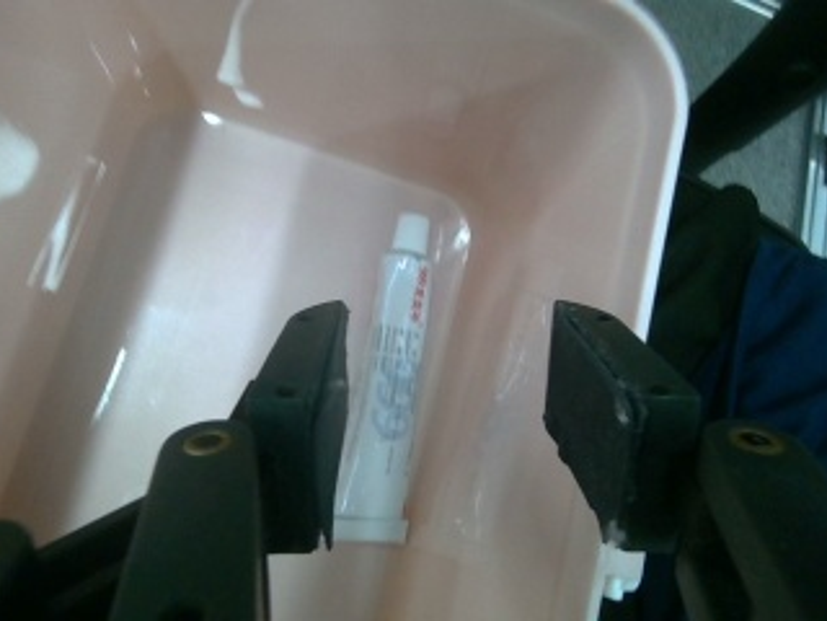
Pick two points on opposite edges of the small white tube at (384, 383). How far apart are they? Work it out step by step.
True size ≈ 13.1 cm
Edge pixels: (369, 540), (401, 215)
Apparent size = √((401 − 369)² + (540 − 215)²) = 327 px
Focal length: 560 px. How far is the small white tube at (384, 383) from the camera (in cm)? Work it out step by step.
Distance = focal length × true size ÷ apparent size = 560 × 13.1 ÷ 327 = 22.4 cm
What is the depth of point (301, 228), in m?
0.23
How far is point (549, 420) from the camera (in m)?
0.10
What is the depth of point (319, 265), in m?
0.23
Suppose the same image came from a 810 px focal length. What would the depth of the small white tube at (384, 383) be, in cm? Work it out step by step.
Distance = focal length × true size ÷ apparent size = 810 × 13.1 ÷ 327 = 32.4 cm
